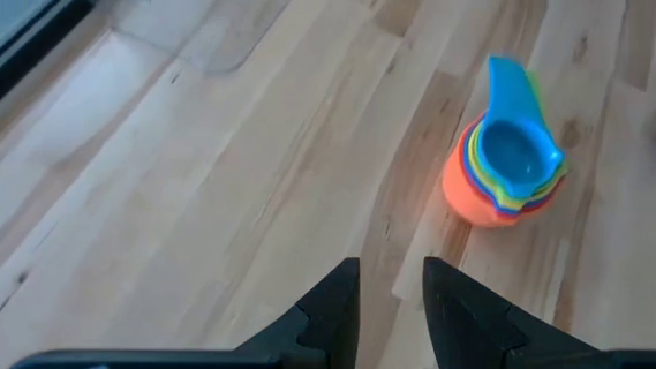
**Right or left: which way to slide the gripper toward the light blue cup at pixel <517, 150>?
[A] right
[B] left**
[A]

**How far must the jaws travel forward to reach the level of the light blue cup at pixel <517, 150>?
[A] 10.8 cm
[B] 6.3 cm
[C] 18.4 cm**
[C]

